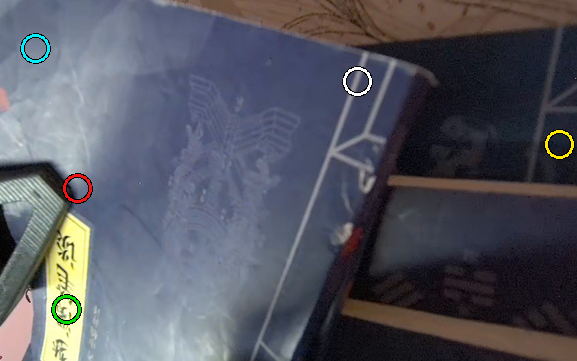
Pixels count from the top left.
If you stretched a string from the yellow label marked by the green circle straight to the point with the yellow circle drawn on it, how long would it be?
Approximately 17.3 cm
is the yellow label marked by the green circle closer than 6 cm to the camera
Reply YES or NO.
NO
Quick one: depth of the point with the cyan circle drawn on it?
Approximately 9.4 cm
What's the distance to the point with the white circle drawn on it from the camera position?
Approximately 7.2 cm
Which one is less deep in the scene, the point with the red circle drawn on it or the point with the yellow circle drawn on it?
The point with the yellow circle drawn on it
